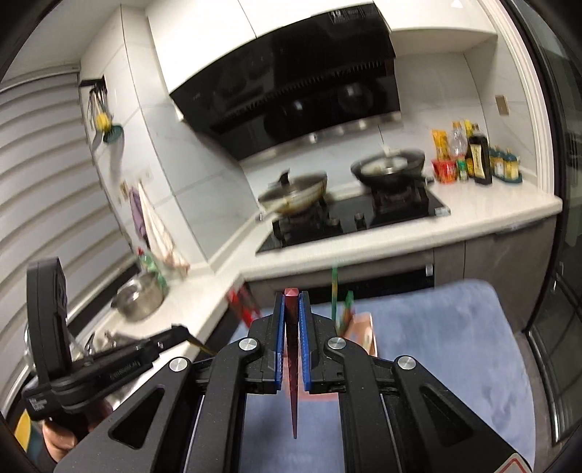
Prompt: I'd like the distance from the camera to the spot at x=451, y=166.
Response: Approximately 79.5 cm.

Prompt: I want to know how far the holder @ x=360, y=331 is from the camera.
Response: Approximately 33.4 cm.

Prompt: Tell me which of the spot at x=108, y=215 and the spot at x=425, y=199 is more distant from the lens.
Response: The spot at x=108, y=215.

